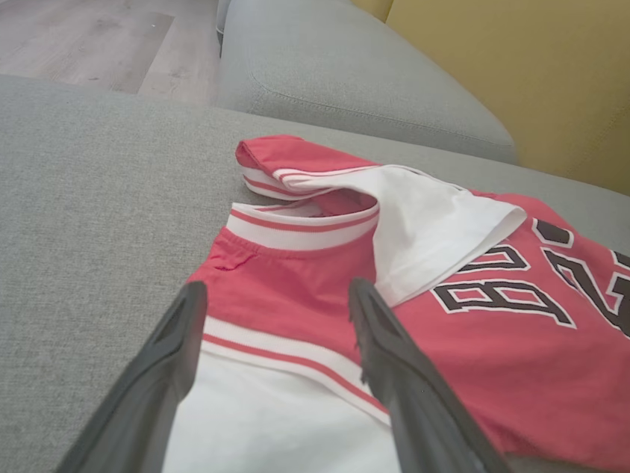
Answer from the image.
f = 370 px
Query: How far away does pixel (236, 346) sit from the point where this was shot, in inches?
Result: Somewhere near 6.6 in.
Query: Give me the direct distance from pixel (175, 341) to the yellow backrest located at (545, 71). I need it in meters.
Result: Straight line: 0.933 m.
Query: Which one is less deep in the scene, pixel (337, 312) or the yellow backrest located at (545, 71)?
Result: The closer one is pixel (337, 312).
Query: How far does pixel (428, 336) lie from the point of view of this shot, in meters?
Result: Pixel (428, 336) sits about 0.192 m away.
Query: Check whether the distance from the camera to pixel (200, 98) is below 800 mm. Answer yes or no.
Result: no
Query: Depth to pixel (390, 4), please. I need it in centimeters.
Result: It's roughly 154.4 cm from the lens.
